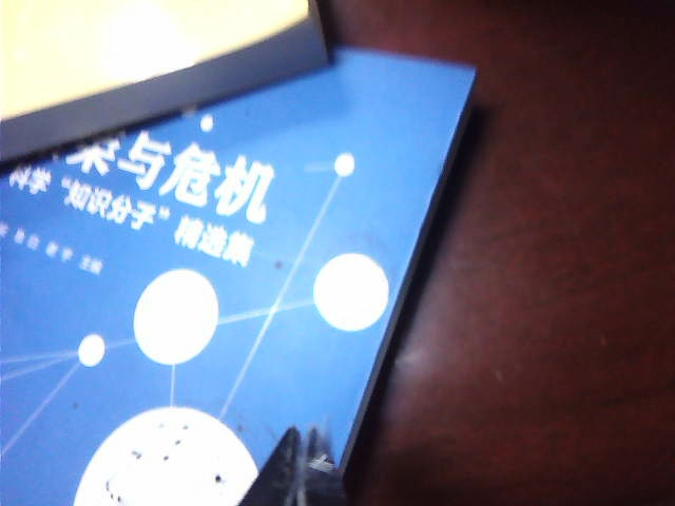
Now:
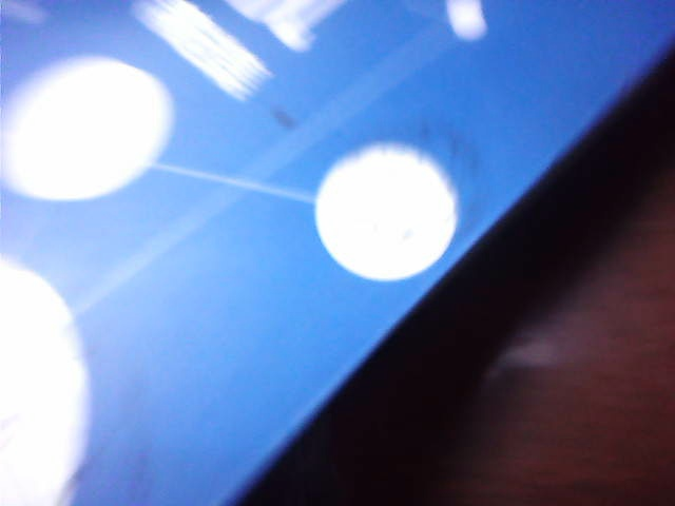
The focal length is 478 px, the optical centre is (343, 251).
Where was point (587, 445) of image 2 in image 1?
[436, 411]
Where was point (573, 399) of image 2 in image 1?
[426, 381]
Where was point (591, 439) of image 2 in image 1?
[438, 406]
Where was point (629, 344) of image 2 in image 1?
[457, 341]
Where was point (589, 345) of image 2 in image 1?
[434, 344]
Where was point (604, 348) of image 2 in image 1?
[443, 345]
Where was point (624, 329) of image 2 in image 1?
[454, 331]
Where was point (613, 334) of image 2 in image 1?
[448, 335]
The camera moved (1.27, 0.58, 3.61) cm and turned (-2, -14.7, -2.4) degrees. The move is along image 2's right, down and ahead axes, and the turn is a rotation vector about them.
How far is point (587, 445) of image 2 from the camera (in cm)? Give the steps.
Match in image 1: (436, 411)
Lens distortion: small
Corrected for the turn = (436, 411) rotated by (2, 14.7, 2.4) degrees = (564, 412)
Shift in y = 412 - 445 = -33 px
Pixels from centre = 412 - 251 = 161 px
Depth = (focal length × move down - pixels from centre × move ahead) / shift = (478 × 0.58 - 161 × 3.61) / (-33) = (277.24 - 581.21) / (-33) = -303.97 / (-33) = 9.2 cm
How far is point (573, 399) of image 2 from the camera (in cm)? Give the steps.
Match in image 1: (426, 381)
Lens distortion: small
Corrected for the turn = (426, 381) rotated by (2, 14.7, 2.4) degrees = (554, 379)
Shift in y = 379 - 399 = -20 px
Pixels from centre = 379 - 251 = 128 px
Depth = (focal length × move down - pixels from centre × move ahead) / shift = (478 × 0.58 - 128 × 3.61) / (-20) = (277.24 - 462.08) / (-20) = -184.84 / (-20) = 9.2 cm
